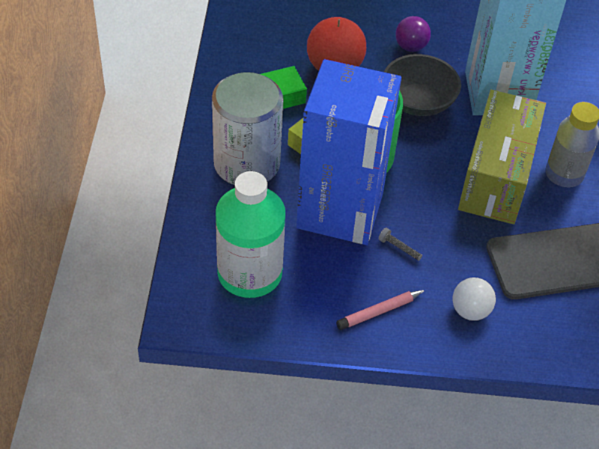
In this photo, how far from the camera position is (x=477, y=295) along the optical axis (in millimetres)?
1102

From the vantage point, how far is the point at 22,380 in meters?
1.713

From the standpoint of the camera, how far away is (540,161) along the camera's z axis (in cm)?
127.1

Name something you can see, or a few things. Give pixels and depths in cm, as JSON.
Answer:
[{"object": "bowl", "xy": [425, 84], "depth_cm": 133.4}, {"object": "box", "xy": [346, 150], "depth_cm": 108.1}]

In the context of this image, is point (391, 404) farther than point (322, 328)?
Yes

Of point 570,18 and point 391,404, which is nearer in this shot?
point 570,18

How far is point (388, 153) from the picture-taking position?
116.0 centimetres

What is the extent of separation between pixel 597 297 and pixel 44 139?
92.0 centimetres

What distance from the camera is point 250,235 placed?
1061 mm

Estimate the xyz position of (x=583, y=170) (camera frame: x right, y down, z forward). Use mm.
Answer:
(314, -59, 1233)

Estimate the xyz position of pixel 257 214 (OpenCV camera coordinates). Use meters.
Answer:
(-0.039, -0.010, 1.056)

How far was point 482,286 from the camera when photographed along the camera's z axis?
3.633ft

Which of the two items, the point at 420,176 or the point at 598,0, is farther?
the point at 598,0

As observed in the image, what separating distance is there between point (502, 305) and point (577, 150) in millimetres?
195

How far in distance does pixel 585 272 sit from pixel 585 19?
0.410 m

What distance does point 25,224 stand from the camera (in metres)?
1.652

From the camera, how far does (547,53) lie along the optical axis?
48.69 inches

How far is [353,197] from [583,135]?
265mm
